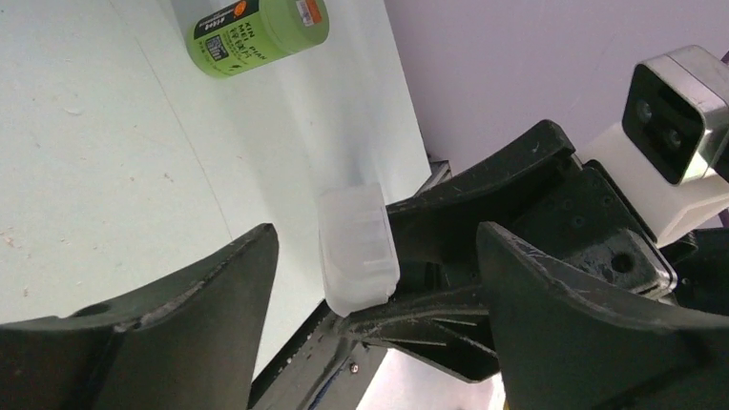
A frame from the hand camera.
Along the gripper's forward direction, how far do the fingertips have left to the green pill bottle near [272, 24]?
18.6 cm.
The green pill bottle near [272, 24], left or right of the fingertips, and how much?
7.4 cm left.
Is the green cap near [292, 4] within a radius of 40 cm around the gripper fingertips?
Yep.
